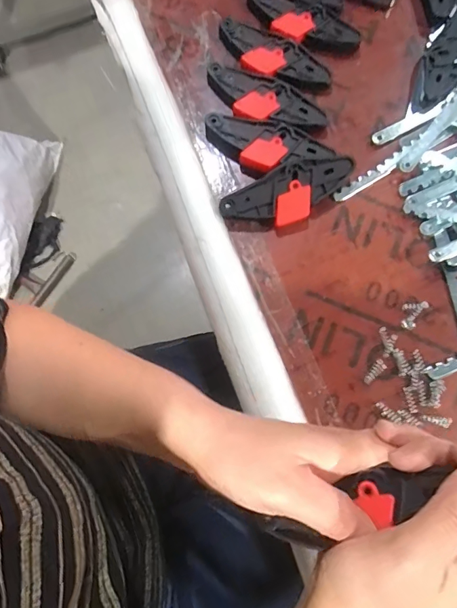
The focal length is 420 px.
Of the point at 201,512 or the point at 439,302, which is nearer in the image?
the point at 439,302

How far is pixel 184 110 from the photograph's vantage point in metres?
0.416

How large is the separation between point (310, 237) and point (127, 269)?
2.568ft

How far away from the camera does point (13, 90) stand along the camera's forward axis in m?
1.220

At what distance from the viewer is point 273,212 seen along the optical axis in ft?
1.242

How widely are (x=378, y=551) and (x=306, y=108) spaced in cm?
36.7

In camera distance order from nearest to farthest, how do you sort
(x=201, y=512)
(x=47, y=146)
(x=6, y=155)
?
(x=201, y=512), (x=6, y=155), (x=47, y=146)

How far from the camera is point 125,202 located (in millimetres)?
1147

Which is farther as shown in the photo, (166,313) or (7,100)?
(7,100)

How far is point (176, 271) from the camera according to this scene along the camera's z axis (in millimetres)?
1086

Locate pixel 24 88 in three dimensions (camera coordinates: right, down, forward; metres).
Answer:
(-0.592, -0.628, 1.233)

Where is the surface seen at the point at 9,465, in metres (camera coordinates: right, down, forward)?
(-0.105, 0.077, 0.202)

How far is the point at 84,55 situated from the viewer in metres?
1.273

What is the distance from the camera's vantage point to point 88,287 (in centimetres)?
107.3

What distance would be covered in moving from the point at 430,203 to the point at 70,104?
119.0 cm

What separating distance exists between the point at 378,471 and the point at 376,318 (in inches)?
6.41

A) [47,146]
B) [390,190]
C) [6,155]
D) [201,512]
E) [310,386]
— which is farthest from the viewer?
[47,146]

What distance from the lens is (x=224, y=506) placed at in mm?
498

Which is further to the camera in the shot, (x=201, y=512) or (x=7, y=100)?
(x=7, y=100)

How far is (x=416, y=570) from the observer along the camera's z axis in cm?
19.0

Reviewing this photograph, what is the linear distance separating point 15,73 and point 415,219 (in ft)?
4.326

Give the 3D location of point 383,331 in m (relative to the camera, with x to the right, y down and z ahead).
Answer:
(0.133, 0.024, 0.364)

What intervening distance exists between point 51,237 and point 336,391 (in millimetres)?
983
